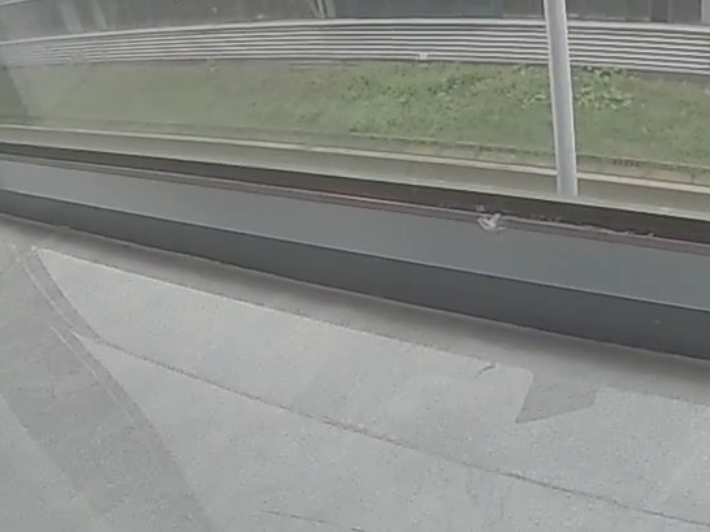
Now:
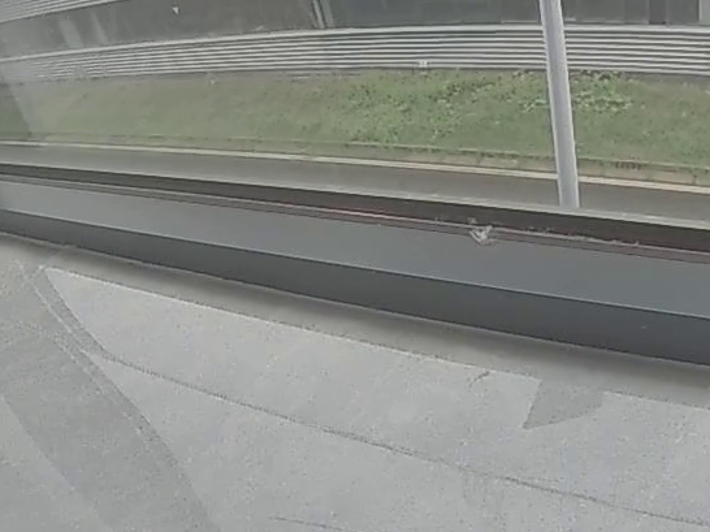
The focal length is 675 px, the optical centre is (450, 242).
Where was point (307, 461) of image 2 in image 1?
[305, 453]
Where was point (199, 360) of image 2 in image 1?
[194, 347]
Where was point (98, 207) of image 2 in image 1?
[93, 187]
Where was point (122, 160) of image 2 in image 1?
[120, 140]
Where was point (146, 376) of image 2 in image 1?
[139, 362]
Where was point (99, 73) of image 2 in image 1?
[98, 50]
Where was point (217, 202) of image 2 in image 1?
[216, 184]
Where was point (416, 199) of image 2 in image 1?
[422, 185]
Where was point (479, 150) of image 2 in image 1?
[489, 135]
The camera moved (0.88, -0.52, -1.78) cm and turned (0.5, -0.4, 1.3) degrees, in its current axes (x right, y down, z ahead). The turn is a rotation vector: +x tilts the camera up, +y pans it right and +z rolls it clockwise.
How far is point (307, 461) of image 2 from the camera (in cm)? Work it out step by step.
Same point in image 1: (305, 453)
Lens distortion: small
Corrected for the turn = (305, 453) rotated by (-0.5, 0.4, -1.3) degrees = (314, 462)
Parallax in x = 314 - 307 = 7 px, too small to triangulate
Estimated depth ≈ 46.0 cm
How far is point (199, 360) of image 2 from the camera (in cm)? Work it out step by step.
Same point in image 1: (194, 347)
Lens distortion: too large to triangulate
Estimated depth ≈ 56.3 cm
